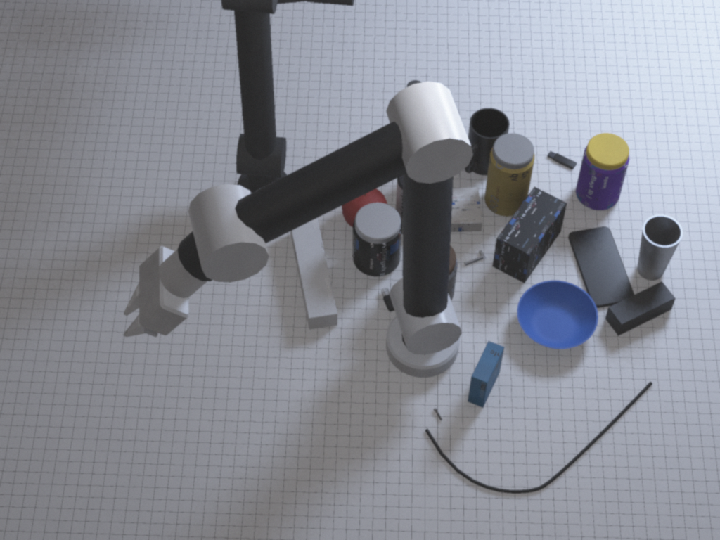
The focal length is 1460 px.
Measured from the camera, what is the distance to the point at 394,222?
7.974 feet

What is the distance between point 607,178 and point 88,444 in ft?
3.203

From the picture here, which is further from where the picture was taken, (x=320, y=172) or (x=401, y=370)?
(x=401, y=370)

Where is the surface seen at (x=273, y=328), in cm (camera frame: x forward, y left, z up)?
(244.6, 14.5, -9.8)

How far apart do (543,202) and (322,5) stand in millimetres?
667

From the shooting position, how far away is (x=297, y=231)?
2.512 meters

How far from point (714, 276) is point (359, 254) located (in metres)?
0.613

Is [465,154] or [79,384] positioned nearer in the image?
[465,154]

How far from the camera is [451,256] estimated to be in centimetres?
240.2

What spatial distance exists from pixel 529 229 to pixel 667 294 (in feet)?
0.835

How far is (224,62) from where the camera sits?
277.3 cm

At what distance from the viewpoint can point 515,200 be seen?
2536 mm

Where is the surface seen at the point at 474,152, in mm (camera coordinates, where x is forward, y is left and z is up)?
(2588, -204, 208)

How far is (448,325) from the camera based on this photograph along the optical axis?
2290 millimetres

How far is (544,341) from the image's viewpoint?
7.964 feet

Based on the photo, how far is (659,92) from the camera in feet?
9.000

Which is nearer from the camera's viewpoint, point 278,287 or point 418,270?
point 418,270

